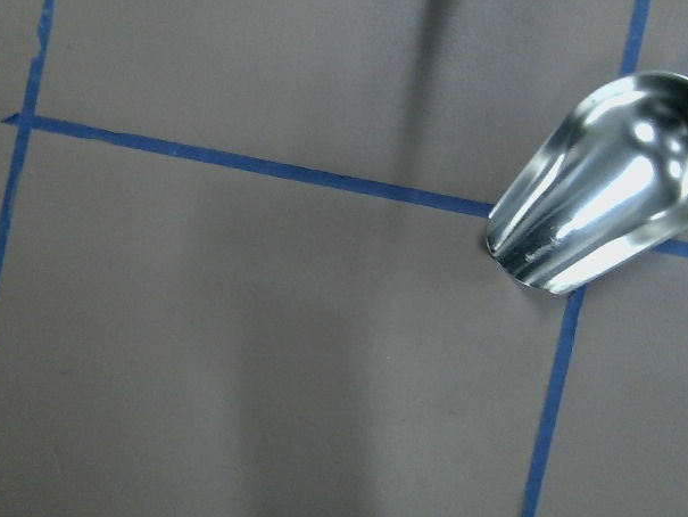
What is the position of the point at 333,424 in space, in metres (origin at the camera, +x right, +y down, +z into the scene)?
(-0.007, 0.114, 0.363)

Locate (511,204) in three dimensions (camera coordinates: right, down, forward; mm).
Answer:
(106, -34, 331)

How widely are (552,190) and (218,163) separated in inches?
8.74

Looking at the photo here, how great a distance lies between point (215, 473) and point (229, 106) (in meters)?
0.256

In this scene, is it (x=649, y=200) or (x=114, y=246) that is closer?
(x=649, y=200)

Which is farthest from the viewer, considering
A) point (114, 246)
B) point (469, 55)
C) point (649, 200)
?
point (114, 246)

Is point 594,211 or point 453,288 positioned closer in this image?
point 594,211

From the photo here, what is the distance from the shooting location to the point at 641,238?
0.314 metres

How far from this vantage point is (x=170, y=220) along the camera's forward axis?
37.1cm

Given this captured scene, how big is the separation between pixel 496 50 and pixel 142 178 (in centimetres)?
25.8

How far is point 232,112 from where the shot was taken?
14.38 inches

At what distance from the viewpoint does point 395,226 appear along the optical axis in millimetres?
357

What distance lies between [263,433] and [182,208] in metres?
0.166

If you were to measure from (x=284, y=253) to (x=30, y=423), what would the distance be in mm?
224

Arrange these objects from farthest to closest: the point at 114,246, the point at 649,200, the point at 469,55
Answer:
the point at 114,246 → the point at 469,55 → the point at 649,200

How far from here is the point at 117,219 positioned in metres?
0.375

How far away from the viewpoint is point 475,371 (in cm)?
35.4

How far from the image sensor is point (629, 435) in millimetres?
345

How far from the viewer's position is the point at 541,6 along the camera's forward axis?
0.344m

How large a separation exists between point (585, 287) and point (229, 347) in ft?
0.804

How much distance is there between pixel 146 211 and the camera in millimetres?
373

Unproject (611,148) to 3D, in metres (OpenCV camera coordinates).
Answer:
(0.163, -0.067, 0.317)
